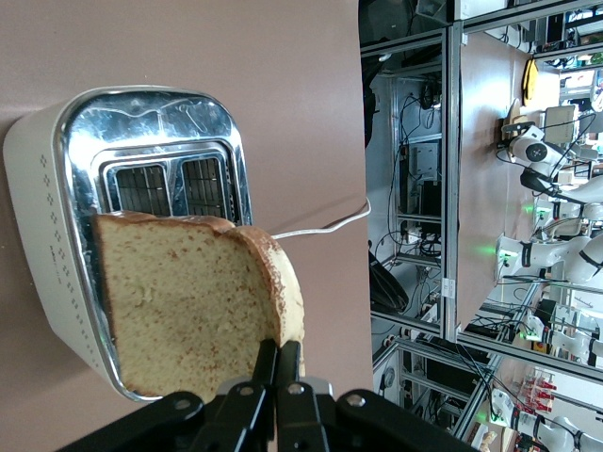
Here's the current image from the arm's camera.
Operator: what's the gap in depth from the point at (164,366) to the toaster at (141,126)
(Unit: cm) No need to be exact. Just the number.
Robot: 5
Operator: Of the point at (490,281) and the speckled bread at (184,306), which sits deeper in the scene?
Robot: point at (490,281)
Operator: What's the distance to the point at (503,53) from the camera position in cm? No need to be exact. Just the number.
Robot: 159
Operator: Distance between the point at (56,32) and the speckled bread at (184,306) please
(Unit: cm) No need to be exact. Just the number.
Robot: 35
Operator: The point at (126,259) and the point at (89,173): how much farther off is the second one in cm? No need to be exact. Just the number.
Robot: 3
